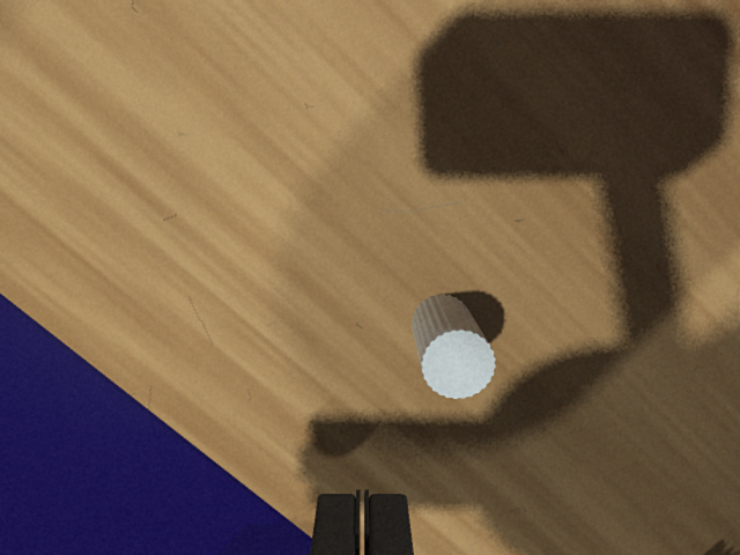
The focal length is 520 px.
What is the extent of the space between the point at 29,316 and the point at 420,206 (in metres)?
0.109

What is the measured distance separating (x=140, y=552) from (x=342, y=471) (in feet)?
0.225

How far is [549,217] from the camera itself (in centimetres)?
13.1

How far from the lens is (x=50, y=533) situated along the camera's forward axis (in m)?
0.155

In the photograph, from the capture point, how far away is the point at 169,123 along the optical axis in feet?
0.413

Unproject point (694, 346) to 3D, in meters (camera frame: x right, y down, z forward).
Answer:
(0.087, 0.019, 0.139)

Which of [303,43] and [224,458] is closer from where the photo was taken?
[303,43]

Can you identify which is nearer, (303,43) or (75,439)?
(303,43)

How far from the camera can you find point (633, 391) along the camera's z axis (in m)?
0.142

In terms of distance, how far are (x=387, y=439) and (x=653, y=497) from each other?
8.0 centimetres

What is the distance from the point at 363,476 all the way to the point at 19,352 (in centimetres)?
10.2

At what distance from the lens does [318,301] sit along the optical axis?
0.136 m

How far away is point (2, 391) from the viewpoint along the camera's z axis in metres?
0.145

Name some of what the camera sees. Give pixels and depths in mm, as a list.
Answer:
- cap (451, 347): 109 mm

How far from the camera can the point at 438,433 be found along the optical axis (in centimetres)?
14.5

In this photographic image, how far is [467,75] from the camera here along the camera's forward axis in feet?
0.404

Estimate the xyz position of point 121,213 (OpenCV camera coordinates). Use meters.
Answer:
(-0.063, -0.016, 0.131)
